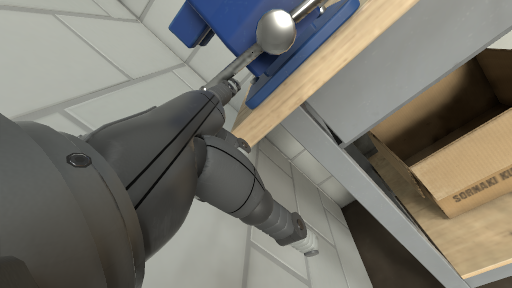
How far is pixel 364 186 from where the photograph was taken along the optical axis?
1.273 feet

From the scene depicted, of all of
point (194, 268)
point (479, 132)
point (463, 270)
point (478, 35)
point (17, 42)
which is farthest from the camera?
point (463, 270)

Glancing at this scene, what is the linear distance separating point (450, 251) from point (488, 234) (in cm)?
9.3

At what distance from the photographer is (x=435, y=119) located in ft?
2.410

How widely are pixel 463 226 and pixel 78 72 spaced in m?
1.009

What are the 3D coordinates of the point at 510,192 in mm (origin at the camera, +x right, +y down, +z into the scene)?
(657, 125, 533)

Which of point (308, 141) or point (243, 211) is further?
point (308, 141)

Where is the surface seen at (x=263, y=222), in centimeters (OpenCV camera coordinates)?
(0.3, 3.6, 9.6)

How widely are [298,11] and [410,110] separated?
0.773 meters

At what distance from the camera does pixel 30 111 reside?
31.5cm

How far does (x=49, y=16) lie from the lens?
0.472 m

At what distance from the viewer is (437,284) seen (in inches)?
27.60

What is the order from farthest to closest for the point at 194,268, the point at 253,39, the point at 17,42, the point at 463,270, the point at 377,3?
the point at 463,270 → the point at 17,42 → the point at 194,268 → the point at 377,3 → the point at 253,39

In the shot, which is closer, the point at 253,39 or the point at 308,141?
the point at 253,39

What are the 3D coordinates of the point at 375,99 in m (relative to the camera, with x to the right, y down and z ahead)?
(0.180, -0.067, 0.310)

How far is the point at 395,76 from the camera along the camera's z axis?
0.294 metres

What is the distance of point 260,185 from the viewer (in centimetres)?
9.1

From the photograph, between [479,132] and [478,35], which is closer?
[478,35]

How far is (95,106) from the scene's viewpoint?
407 millimetres

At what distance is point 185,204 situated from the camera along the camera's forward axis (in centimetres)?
6.7

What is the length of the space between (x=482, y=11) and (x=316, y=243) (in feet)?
1.165

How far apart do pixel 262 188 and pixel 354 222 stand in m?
1.186

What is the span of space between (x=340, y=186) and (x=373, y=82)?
942 millimetres
